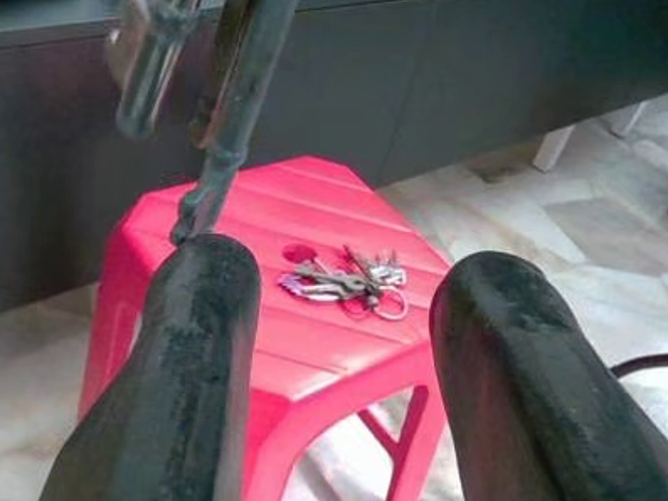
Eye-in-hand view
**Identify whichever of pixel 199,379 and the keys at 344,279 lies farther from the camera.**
keys at 344,279

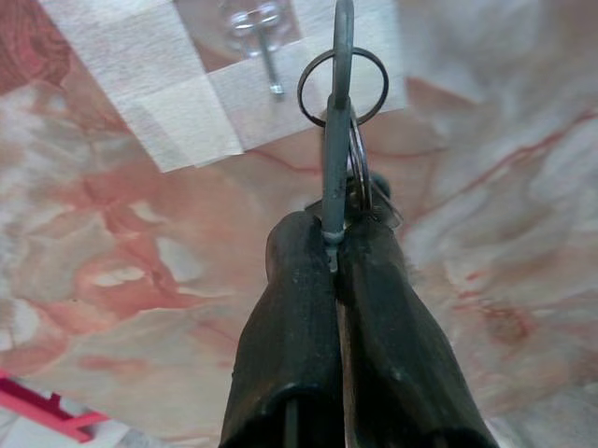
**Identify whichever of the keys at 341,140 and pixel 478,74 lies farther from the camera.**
pixel 478,74

